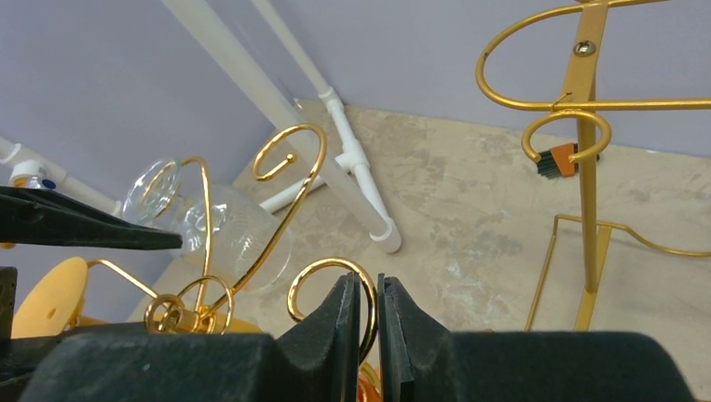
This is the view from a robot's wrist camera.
depth of point (x=413, y=47): 0.586 m.
depth of point (x=255, y=288): 0.656 m.
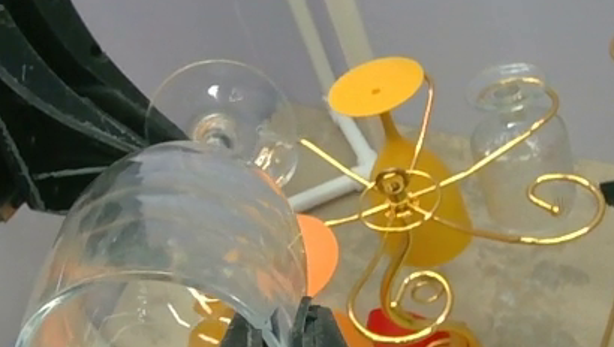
depth of point (x=17, y=117): 0.269 m.
depth of point (x=186, y=57): 1.011 m.
